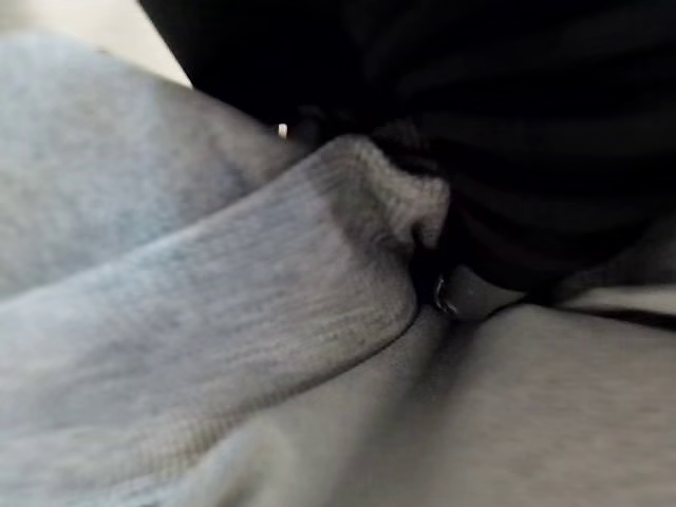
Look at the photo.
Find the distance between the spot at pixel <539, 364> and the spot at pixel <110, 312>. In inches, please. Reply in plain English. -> Roughly 4.5 inches in a straight line.
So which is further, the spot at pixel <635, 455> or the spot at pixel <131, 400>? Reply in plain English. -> I'd go with the spot at pixel <131, 400>.
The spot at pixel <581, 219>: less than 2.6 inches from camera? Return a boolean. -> False
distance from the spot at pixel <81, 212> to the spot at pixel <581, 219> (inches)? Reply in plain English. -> About 5.3 inches apart.
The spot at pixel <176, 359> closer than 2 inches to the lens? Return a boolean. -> False
